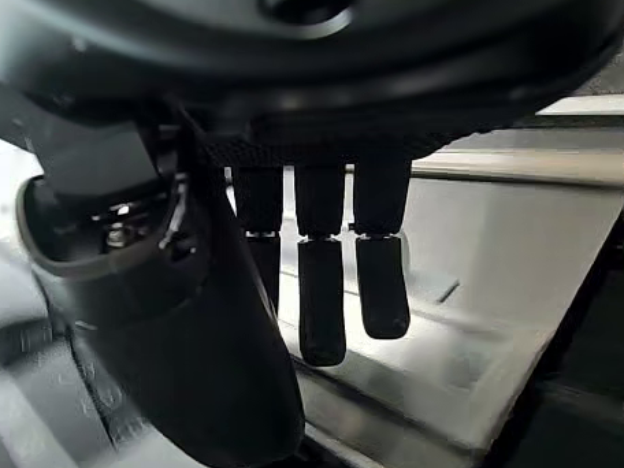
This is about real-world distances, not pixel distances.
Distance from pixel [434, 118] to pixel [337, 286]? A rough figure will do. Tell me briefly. Estimated: 9 cm.
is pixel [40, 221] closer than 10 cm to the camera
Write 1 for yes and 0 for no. 1
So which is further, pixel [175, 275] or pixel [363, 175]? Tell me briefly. Pixel [363, 175] is more distant.
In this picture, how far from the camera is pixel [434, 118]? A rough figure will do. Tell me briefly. Depth: 6 cm.
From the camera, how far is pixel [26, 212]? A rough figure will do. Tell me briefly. Its depth is about 6 cm.
